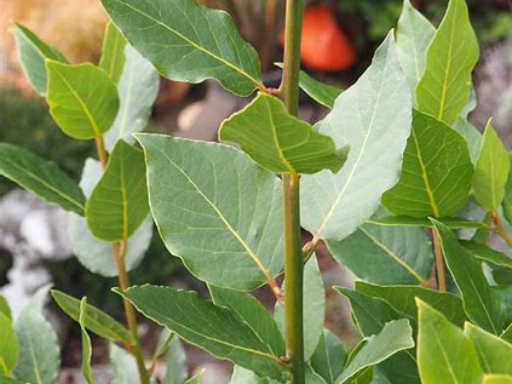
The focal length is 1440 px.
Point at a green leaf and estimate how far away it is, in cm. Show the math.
Pixel: (368, 149)
Edges: (327, 236), (392, 40)
Apparent size = sqrt((392 - 327)^2 + (236 - 40)^2) = 206 px
Physical size ≈ 8.5 cm
Distance = focal length * physical size / apparent size = 1440 * 8.5 / 206 = 59.4 cm
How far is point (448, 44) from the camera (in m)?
0.615
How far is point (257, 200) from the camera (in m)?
0.602
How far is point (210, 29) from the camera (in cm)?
59.6
